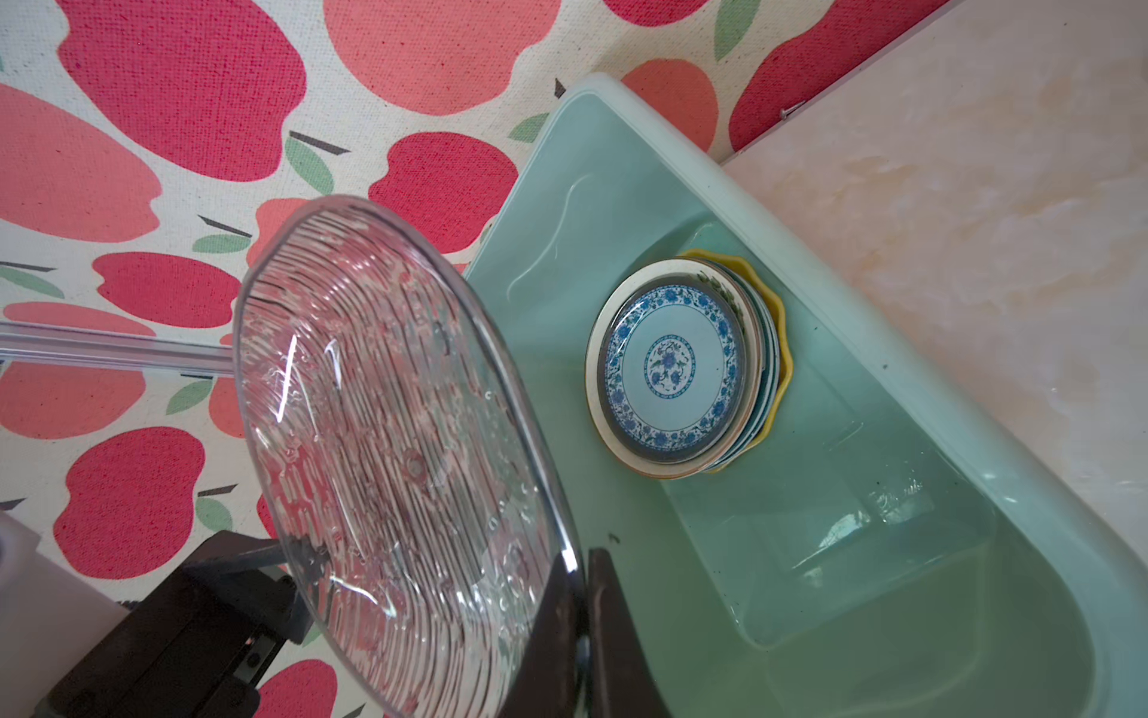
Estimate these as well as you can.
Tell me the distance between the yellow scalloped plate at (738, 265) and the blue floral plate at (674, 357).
Approximately 9.3 centimeters.
